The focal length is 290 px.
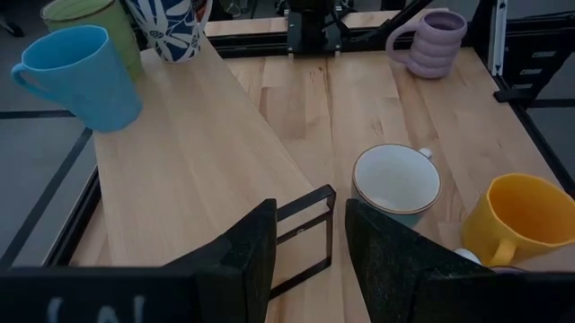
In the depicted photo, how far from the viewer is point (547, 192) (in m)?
0.327

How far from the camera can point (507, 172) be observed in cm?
44.8

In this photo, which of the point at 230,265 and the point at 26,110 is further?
the point at 26,110

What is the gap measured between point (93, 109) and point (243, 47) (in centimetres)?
43.8

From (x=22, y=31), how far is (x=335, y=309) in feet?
11.886

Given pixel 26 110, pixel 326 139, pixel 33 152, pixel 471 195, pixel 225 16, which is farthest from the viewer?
pixel 225 16

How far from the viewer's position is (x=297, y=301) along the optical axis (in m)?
0.354

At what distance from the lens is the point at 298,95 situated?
1.941 ft

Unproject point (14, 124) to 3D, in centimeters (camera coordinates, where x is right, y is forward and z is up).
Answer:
(-176.7, 185.3, 25.7)

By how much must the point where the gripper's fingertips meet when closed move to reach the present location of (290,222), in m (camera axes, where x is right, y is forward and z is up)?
(-0.009, 0.150, -0.033)

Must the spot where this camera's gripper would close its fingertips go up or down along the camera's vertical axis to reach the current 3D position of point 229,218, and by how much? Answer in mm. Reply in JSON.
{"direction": "down", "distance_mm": 30}

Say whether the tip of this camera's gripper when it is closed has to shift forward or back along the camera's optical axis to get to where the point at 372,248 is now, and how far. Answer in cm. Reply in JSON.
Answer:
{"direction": "back", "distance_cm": 2.8}

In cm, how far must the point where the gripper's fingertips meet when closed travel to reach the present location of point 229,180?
19.2

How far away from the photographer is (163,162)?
30.7 centimetres

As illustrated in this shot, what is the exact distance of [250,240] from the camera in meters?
0.072

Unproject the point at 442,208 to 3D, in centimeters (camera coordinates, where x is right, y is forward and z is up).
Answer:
(22.1, 41.9, -6.4)

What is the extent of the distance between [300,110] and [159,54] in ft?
0.854

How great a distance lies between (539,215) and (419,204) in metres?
0.170

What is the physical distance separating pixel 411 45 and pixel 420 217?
18.79 inches

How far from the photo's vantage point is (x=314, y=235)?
0.403 metres

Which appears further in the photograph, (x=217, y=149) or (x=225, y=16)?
(x=225, y=16)

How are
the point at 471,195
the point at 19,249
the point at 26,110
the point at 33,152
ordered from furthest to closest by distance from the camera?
the point at 26,110 > the point at 33,152 > the point at 19,249 > the point at 471,195

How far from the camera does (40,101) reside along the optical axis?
198.2 cm

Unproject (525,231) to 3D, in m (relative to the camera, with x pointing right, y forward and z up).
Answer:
(0.297, 0.362, -0.086)

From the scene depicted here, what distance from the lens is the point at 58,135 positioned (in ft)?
5.785

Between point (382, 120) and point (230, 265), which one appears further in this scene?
point (382, 120)

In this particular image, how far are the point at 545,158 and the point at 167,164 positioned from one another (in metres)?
0.558
